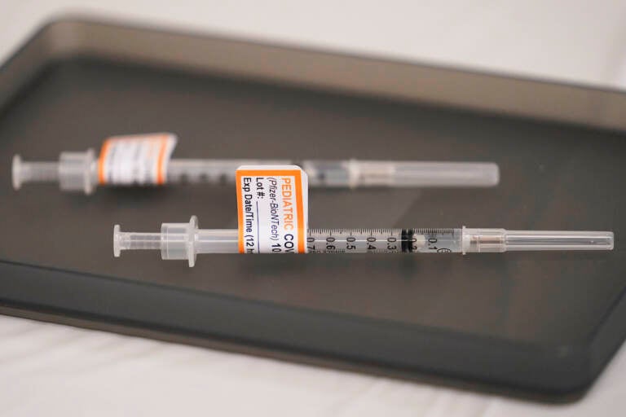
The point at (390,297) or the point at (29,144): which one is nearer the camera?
the point at (390,297)

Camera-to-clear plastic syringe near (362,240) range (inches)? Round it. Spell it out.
fifteen inches

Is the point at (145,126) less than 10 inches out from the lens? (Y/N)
N

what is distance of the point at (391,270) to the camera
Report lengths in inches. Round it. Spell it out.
fifteen inches

